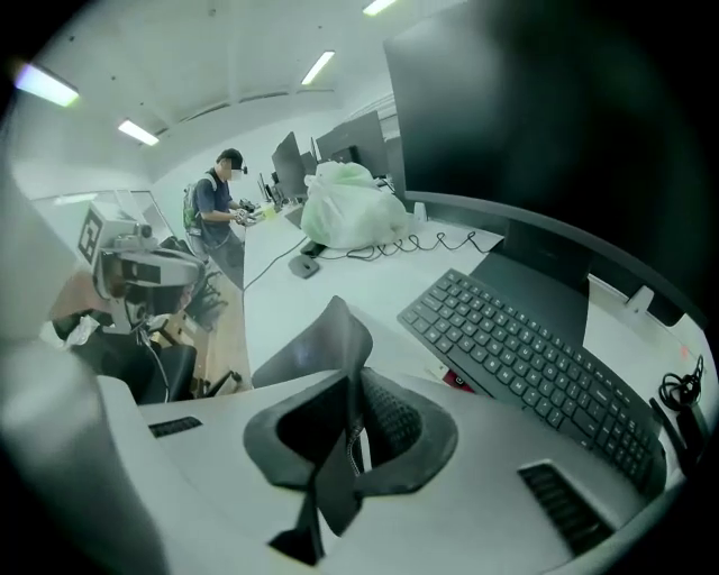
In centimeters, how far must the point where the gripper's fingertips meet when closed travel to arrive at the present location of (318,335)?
17.9

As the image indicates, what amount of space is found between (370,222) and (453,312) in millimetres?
281

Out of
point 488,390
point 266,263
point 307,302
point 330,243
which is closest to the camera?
point 488,390

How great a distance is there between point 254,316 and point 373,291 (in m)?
0.29

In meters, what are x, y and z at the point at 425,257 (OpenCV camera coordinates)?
(0.146, -0.063, 0.364)

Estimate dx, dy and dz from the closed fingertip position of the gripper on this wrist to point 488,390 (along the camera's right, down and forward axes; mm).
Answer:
(145, 60, 34)

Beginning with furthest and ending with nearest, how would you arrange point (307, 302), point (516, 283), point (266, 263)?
point (266, 263), point (307, 302), point (516, 283)

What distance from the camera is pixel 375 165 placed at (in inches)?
31.21

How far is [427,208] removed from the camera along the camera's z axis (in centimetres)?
47.5

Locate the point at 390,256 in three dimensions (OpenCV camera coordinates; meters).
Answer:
(0.073, -0.070, 0.401)

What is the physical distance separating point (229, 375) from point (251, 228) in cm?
124.0

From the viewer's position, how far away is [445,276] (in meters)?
0.27

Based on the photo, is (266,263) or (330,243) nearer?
(330,243)

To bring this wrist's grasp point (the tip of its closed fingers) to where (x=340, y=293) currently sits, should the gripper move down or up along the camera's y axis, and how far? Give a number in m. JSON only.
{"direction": "up", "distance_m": 0.036}

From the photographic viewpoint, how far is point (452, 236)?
1.315 feet

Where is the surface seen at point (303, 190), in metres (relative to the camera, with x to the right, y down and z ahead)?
(-0.304, -0.517, 0.826)

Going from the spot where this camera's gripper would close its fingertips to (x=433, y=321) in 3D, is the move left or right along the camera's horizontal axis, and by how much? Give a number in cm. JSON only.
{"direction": "right", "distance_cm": 10.7}

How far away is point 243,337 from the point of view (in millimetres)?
1495

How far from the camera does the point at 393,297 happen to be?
11.88 inches

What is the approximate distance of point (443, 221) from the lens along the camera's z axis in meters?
0.46

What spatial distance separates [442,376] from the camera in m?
0.18

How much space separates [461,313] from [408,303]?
0.09 m

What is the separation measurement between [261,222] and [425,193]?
1.49 metres

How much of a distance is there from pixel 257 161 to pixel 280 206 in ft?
9.60

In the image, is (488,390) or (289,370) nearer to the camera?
(488,390)

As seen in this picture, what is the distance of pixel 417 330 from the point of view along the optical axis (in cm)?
22.1

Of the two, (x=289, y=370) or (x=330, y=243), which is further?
(x=330, y=243)
